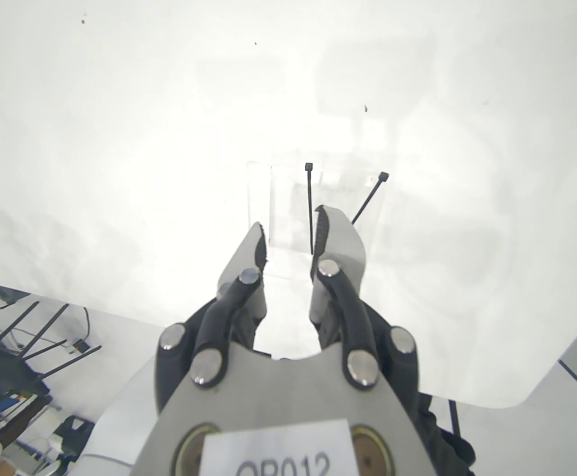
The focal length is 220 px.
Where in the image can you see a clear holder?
[260, 199]

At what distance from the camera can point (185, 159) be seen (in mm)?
195

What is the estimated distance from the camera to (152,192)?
219 millimetres

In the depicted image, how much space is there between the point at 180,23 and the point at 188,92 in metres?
0.043

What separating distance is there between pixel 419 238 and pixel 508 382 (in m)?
0.189

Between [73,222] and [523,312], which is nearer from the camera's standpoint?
[523,312]

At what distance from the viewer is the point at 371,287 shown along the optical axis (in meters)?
0.202

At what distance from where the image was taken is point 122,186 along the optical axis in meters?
0.226

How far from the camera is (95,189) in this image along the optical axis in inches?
9.31

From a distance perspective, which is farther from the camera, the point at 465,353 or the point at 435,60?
the point at 465,353

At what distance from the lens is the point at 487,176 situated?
14.4cm

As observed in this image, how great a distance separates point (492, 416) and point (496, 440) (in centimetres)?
25.4

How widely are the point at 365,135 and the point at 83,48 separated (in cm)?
25.5

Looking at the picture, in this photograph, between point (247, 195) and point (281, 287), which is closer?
point (247, 195)

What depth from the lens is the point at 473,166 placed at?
0.144 m

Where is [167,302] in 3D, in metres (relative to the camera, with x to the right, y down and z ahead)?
(-0.178, 0.107, 0.288)

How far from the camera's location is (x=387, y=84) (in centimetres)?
13.7

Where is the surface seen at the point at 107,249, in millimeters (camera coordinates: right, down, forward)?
(-253, 30, 274)
